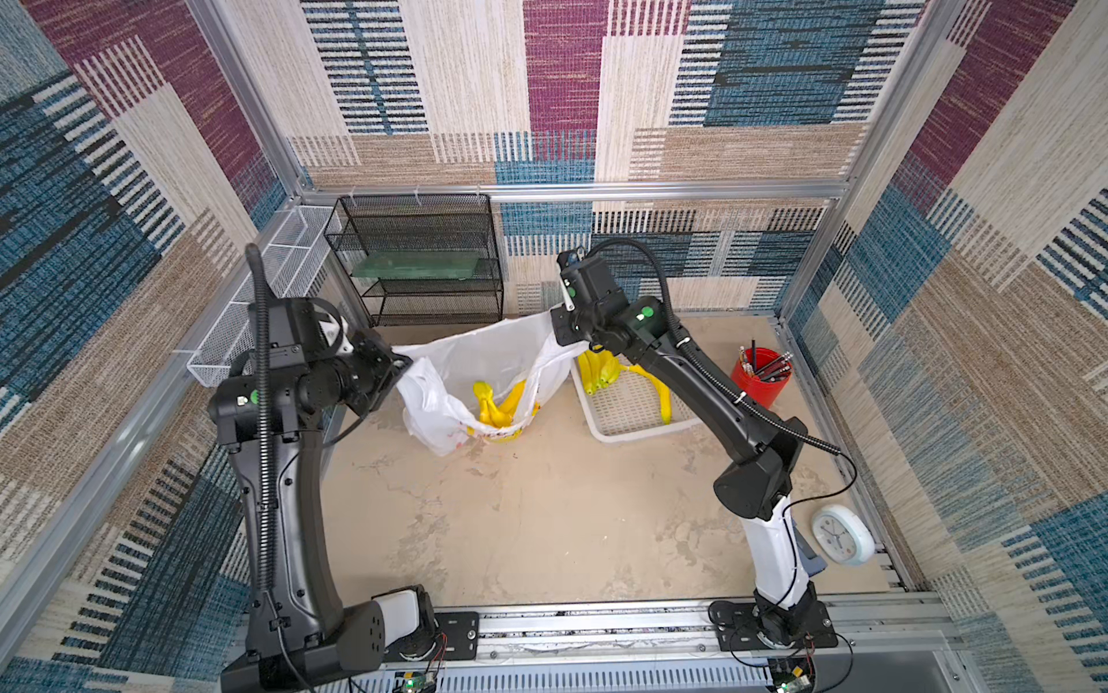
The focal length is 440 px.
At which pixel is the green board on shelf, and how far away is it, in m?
(375, 264), 1.005 m
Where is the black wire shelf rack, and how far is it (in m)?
(438, 253), 1.101 m
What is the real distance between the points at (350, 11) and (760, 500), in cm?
97.8
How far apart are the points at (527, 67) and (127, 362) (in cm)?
76.0
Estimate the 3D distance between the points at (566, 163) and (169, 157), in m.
0.665
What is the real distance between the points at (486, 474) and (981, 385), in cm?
88.4
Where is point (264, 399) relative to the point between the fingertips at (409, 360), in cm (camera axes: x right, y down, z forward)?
-3.9, 3.5, -26.4
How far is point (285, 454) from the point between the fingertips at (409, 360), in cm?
28.4
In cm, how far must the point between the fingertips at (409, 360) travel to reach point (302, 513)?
30.0
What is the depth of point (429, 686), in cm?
72.3
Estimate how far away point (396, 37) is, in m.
0.742
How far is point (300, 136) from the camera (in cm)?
87.0
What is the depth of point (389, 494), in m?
0.916
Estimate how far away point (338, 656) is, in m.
0.360
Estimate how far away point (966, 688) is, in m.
0.702
